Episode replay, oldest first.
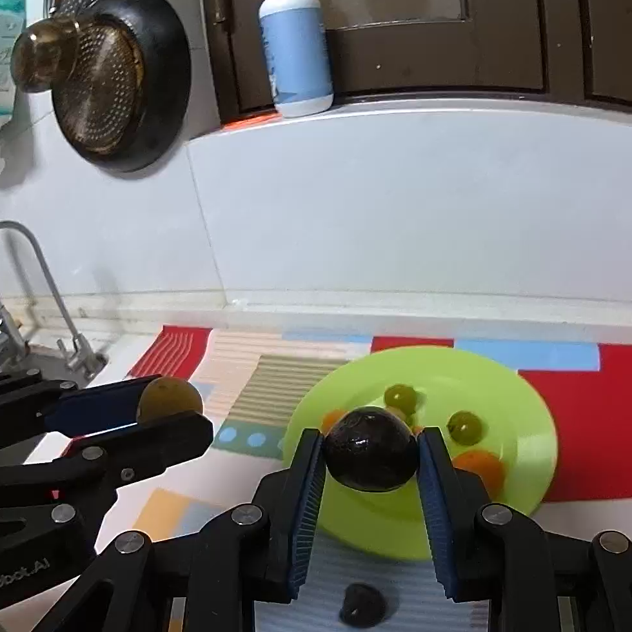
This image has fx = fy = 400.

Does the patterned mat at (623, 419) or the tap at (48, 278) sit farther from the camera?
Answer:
the tap
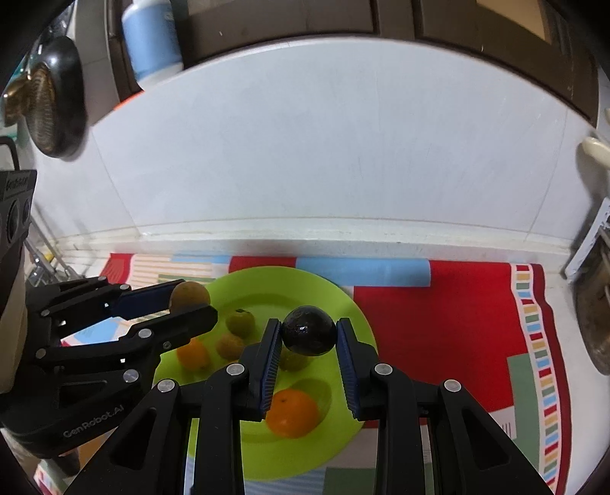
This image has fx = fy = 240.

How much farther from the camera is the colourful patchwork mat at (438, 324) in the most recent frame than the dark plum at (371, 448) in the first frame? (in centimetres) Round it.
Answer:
10 centimeters
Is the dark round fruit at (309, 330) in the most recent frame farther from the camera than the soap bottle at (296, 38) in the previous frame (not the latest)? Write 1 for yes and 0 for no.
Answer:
0
